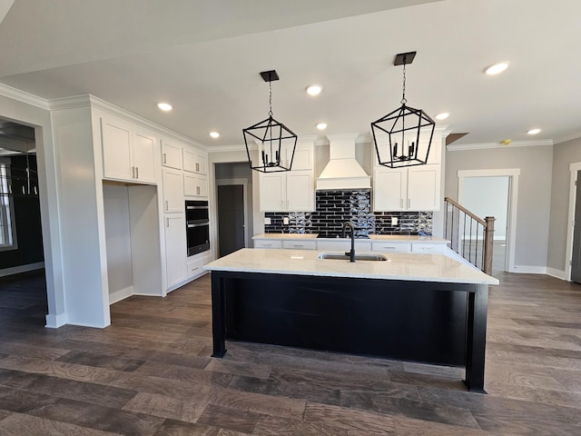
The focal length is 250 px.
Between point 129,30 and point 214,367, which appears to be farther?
point 214,367

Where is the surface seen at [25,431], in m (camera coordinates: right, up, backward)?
(-1.61, -1.30, -1.54)

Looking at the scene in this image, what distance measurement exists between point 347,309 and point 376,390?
23.8 inches

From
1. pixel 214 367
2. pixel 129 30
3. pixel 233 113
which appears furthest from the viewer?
pixel 233 113

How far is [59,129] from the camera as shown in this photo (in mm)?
2812

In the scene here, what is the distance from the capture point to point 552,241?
15.7 feet

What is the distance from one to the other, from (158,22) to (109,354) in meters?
2.70

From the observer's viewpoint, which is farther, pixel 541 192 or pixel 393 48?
pixel 541 192

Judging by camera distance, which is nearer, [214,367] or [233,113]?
[214,367]

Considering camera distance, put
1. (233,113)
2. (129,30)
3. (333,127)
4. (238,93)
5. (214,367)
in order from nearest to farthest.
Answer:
(129,30), (214,367), (238,93), (233,113), (333,127)

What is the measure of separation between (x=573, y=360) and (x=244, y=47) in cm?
374

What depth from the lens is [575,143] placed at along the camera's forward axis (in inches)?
171

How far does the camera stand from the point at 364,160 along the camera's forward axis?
14.4 feet

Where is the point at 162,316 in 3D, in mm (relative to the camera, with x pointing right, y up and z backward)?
(-1584, -1224, -3148)

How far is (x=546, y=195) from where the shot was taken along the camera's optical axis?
15.9ft

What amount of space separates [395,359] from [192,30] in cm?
276

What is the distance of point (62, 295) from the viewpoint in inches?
116

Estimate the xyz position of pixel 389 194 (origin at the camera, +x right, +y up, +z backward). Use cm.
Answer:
(162, 38, -414)

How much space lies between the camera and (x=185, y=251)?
4297mm

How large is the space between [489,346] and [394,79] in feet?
8.80

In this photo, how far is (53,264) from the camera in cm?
288

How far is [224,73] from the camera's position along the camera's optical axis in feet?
7.35

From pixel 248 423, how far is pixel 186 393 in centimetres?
56
